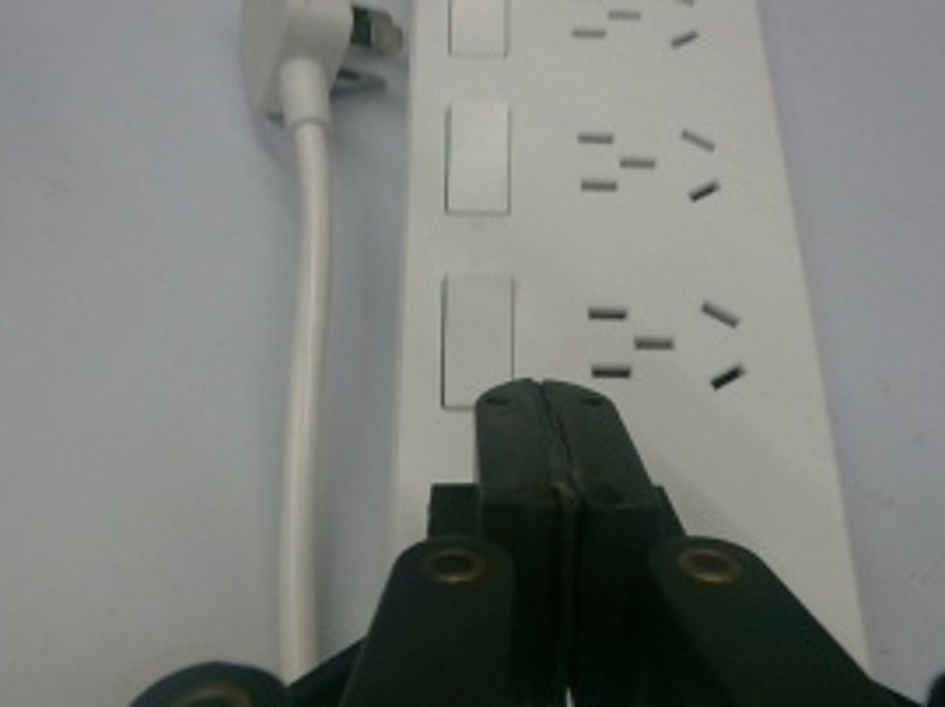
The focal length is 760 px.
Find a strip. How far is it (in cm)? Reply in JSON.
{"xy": [642, 243], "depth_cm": 16.1}
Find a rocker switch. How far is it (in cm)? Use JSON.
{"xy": [477, 341], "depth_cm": 15.2}
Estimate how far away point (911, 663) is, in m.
0.157
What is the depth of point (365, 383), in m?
0.176
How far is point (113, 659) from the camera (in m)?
0.152
